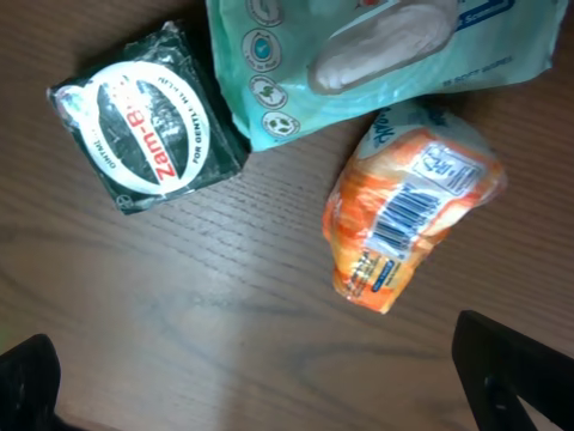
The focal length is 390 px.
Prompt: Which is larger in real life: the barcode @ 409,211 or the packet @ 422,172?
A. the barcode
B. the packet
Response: B

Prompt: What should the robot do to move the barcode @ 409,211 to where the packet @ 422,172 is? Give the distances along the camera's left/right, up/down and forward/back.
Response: 0.1 cm to the right; 1.2 cm up; 0.7 cm back.

